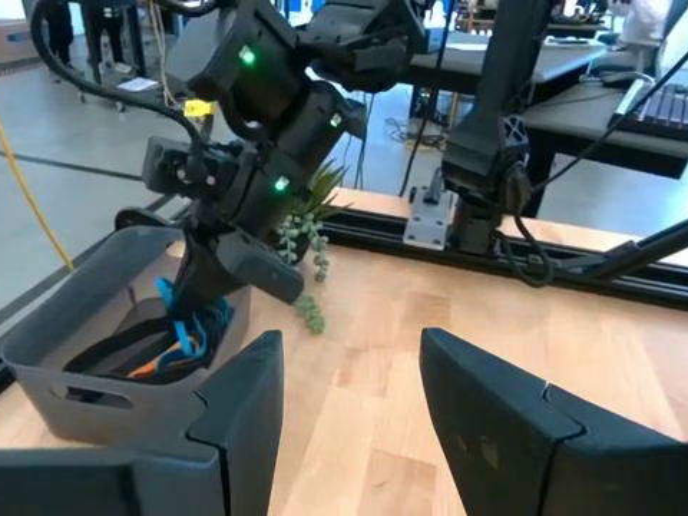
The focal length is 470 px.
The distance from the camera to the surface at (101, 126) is 138.0 inches.
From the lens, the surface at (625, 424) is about 2.5 inches away.
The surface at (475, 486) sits 3.2 inches from the camera.
